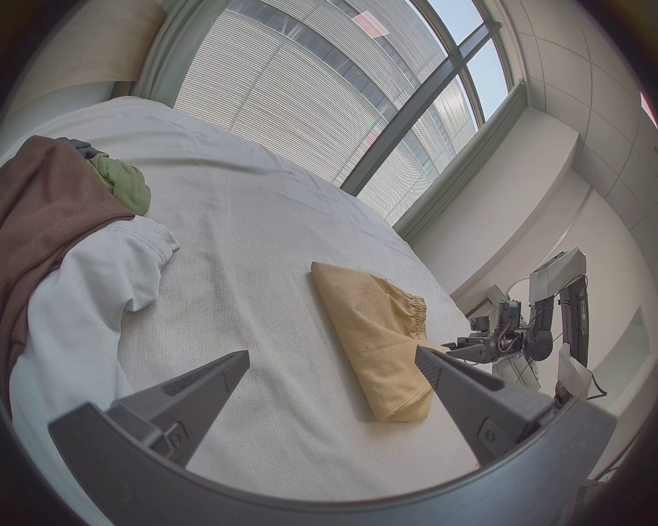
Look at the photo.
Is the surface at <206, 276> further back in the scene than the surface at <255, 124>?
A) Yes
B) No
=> B)
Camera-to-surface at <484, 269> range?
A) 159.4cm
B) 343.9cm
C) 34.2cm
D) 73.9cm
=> A)
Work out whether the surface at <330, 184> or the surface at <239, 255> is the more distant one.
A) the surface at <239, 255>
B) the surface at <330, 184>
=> B)
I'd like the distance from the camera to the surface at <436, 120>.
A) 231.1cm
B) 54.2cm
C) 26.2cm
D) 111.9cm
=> D)
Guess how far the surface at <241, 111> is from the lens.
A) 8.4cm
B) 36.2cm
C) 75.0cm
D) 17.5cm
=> C)
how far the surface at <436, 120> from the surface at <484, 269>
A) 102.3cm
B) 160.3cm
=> B)
